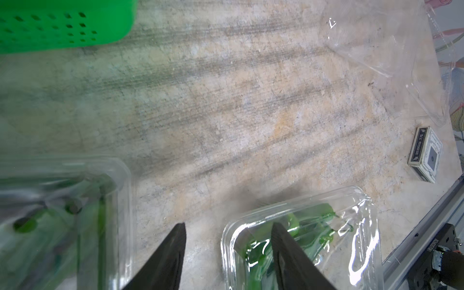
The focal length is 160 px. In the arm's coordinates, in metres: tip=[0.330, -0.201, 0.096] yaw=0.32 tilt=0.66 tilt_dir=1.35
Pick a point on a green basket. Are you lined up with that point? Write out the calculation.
Green basket: pixel (39, 24)
Going straight down, the gripper lands at: (200, 198)
Offset right in the picture ≈ -0.114 m
Offset up in the picture ≈ 0.122 m
Picture right, in the arm's axes = (cos(yaw), sin(yaw)) = (cos(0.32), sin(0.32)) = (0.949, 0.315)
Picture up, in the arm's axes = (-sin(yaw), cos(yaw)) = (-0.315, 0.949)
Move = offset right × picture right + offset up × picture up = -0.114 × (0.949, 0.315) + 0.122 × (-0.315, 0.949) = (-0.147, 0.080) m
Target = tip + move = (0.330, -0.201) + (-0.147, 0.080) = (0.183, -0.121) m
Length of the move = √((-0.147)² + 0.080²) = 0.167 m
Lined up (within 0.02 m)? 0.167 ≥ 0.02, so no
